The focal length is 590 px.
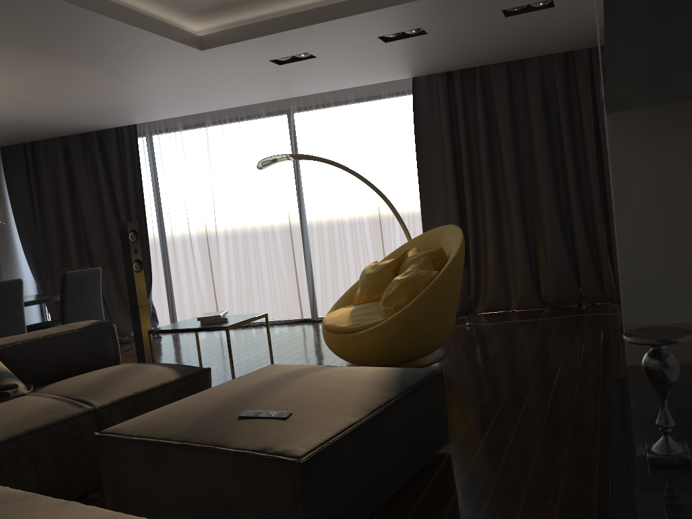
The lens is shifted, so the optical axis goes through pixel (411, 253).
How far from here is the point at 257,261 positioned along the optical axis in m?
7.13

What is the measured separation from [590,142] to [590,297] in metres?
1.55

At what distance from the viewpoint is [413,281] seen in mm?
4147

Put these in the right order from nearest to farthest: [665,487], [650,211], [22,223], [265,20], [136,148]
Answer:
1. [665,487]
2. [650,211]
3. [265,20]
4. [136,148]
5. [22,223]

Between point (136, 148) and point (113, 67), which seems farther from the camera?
point (136, 148)

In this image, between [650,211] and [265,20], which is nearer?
[650,211]

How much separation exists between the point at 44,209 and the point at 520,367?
21.5 ft

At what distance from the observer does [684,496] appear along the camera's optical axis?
1.90 meters

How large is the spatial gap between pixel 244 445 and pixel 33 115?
5404mm

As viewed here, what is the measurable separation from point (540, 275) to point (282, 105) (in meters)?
3.50

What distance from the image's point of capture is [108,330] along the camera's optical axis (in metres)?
3.65

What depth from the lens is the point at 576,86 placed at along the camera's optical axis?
5820mm

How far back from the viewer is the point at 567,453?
8.49 ft

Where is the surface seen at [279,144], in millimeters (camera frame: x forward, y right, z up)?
(6918, -1534, 1272)

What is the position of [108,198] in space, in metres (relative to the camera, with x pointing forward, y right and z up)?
(7.26, -3.70, 0.67)

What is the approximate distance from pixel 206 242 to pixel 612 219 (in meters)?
4.68

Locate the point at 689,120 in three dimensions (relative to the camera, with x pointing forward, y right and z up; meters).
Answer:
(2.56, 1.20, 0.57)

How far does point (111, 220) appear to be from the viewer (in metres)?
7.27

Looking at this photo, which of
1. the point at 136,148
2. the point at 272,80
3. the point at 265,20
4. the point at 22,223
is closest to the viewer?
the point at 265,20

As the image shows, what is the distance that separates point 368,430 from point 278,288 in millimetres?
5116

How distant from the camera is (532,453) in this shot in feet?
8.63

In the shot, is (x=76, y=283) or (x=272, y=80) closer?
(x=76, y=283)

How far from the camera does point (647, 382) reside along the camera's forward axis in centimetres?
308
